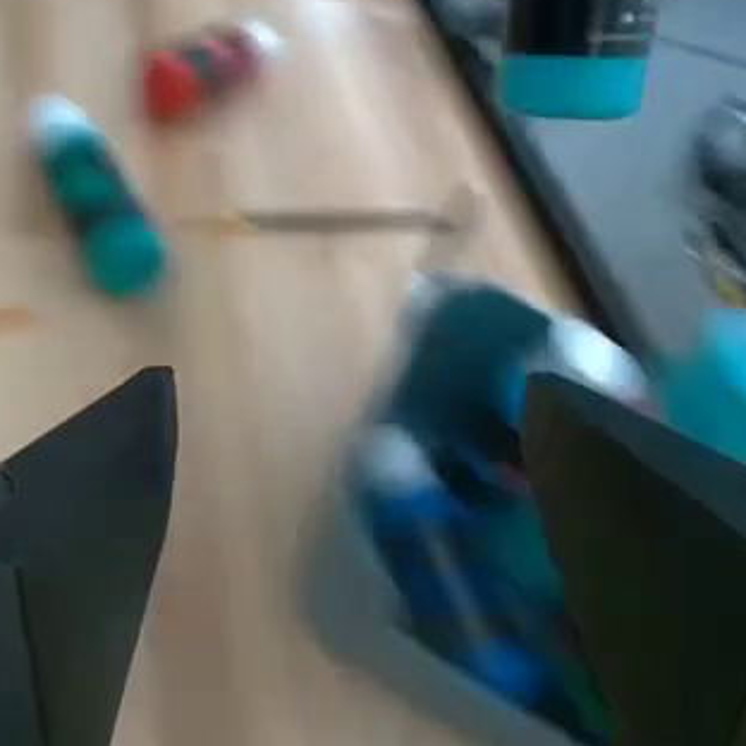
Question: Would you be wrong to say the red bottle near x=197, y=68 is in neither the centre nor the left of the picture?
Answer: yes

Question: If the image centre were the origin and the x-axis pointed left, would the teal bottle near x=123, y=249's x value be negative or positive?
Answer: positive

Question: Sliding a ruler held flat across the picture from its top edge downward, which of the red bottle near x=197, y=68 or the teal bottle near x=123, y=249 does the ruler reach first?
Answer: the red bottle

